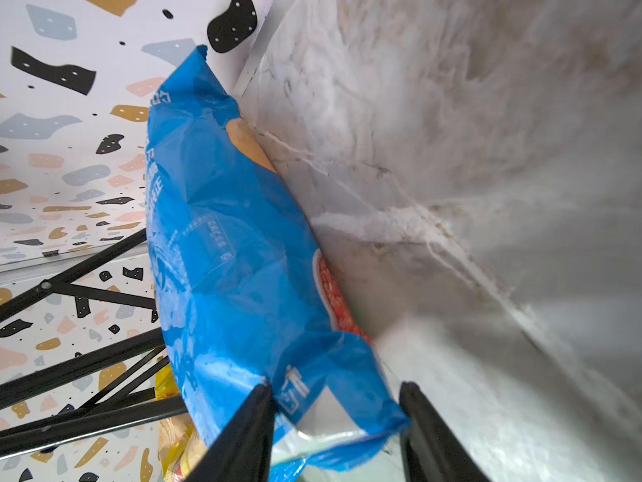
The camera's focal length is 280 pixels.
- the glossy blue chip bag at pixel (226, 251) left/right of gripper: left
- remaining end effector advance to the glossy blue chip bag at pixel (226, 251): 3.6 cm
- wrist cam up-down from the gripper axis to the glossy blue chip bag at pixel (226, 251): 3.3 cm up
